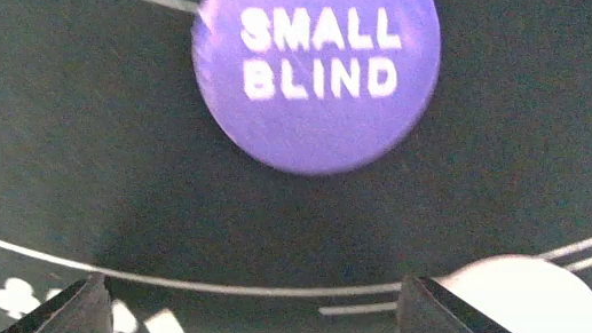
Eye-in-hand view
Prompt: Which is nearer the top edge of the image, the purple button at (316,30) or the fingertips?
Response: The purple button at (316,30).

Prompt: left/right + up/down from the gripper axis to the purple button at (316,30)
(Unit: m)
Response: 0.011 metres to the right, 0.055 metres up.

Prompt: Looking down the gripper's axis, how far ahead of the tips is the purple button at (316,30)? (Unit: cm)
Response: Approximately 1.2 centimetres.

